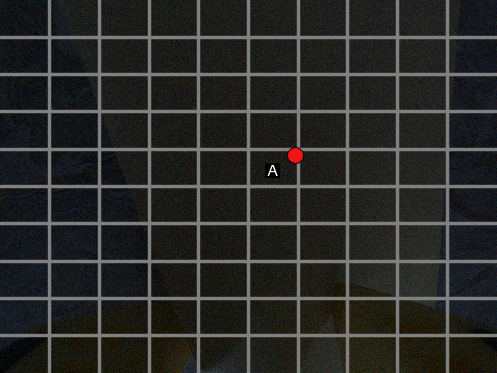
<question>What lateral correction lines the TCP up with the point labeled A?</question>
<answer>right: 0.010 m</answer>
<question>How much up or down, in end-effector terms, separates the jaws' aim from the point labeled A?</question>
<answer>up: 0.045 m</answer>
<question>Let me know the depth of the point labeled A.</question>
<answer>0.077 m</answer>
